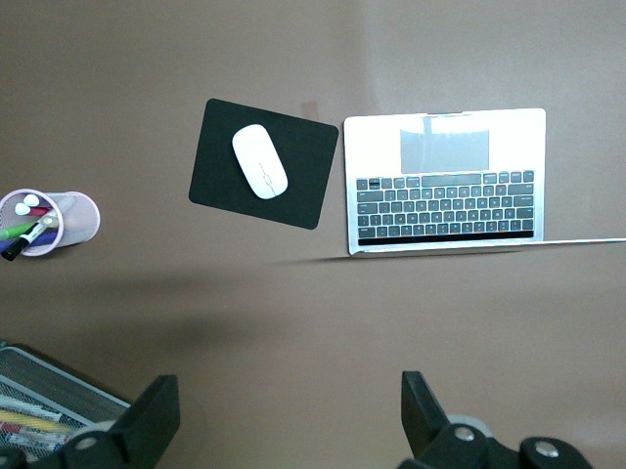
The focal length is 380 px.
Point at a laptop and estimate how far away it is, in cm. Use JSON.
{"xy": [451, 183], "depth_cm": 57.6}
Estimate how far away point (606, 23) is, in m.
0.55
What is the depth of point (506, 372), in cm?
61.7
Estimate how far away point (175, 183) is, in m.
0.59
